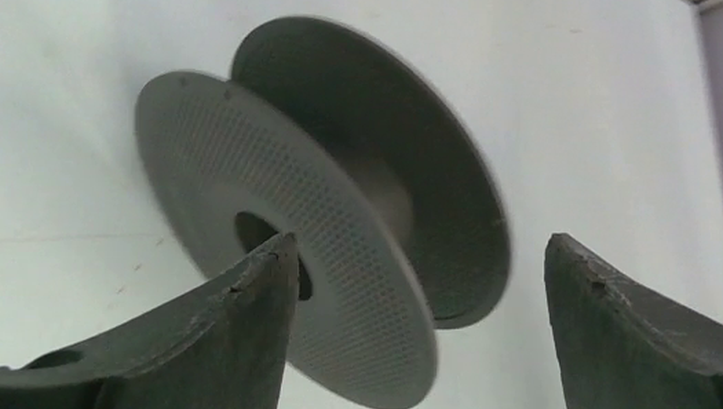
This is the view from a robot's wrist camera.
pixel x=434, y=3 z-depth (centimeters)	53
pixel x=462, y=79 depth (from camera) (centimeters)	53
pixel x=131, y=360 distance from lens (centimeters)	8
